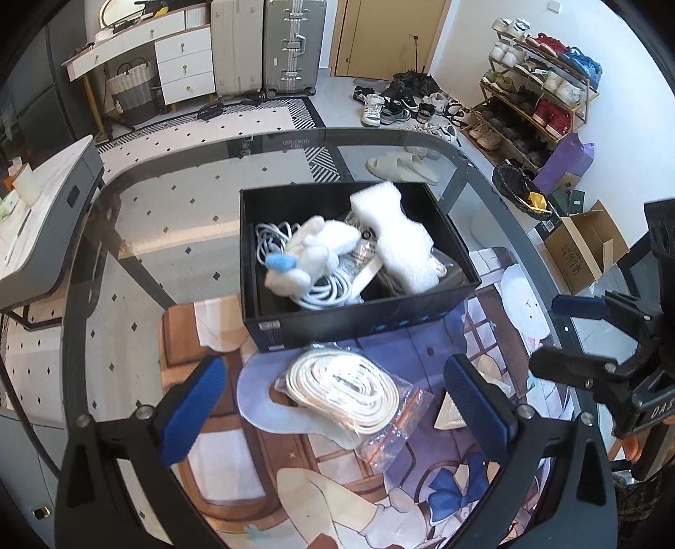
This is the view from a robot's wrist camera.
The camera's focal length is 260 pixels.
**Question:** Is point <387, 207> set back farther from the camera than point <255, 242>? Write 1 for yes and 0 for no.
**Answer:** 0

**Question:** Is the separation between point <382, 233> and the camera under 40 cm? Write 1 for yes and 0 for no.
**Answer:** 1

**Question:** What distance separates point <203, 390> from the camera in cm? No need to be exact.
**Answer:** The camera depth at point <203, 390> is 8 cm.

